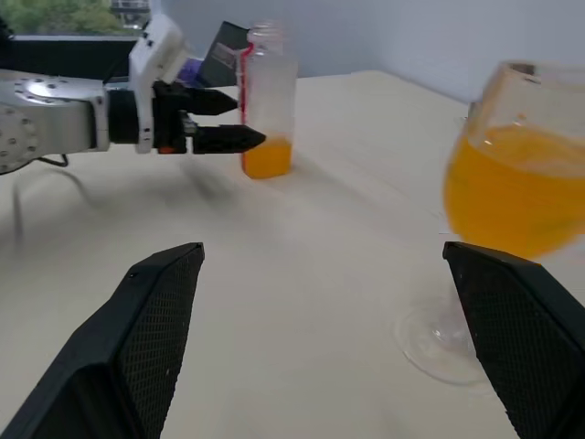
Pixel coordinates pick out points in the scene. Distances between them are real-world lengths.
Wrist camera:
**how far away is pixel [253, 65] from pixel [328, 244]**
They're about 18.2 centimetres apart.

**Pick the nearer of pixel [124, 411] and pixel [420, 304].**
Pixel [124, 411] is in front.

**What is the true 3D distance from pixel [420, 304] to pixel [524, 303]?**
About 20.6 centimetres.

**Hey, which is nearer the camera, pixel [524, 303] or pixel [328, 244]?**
Going with pixel [524, 303].

